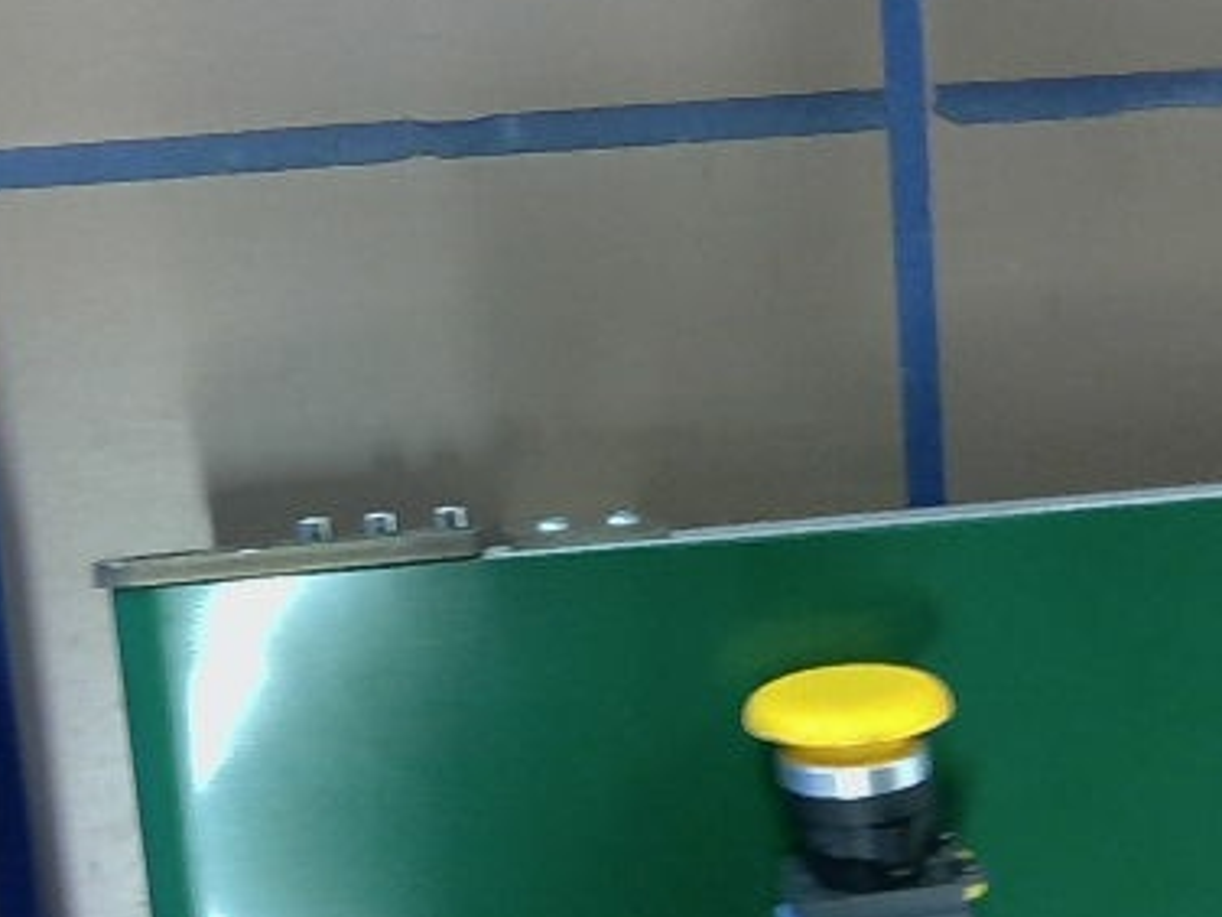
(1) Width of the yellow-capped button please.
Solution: ~21 millimetres
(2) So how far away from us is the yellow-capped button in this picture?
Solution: ~323 millimetres
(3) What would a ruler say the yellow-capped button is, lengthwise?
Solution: ~44 millimetres
